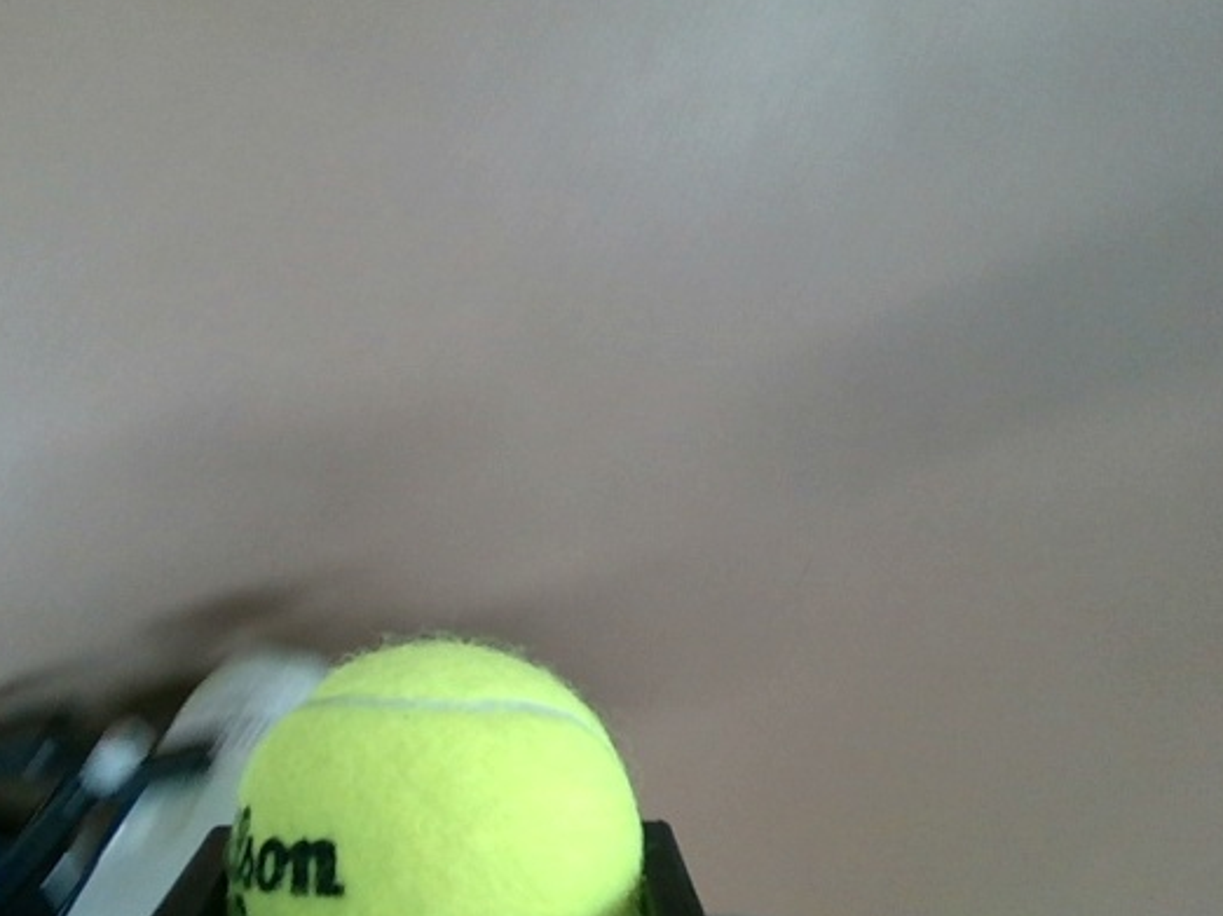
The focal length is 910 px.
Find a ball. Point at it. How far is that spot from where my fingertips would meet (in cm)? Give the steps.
Where the fingertips would meet: at (440, 858), depth ≈ 16.4 cm
Ball: at (434, 851), depth ≈ 11.9 cm
Ahead = object depth - fingertip depth = 11.9 - 16.4 = -4.5 cm
Right of the fingertips ≈ 0.2 cm
Down from the fingertips ≈ -1.7 cm
Distance = √(ahead² + right² + down²) = √((-4.5)² + 0.2² + (-1.7)²) = 4.8 cm
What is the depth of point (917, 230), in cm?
38.5
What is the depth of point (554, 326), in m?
0.390
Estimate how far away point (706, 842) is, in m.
0.464
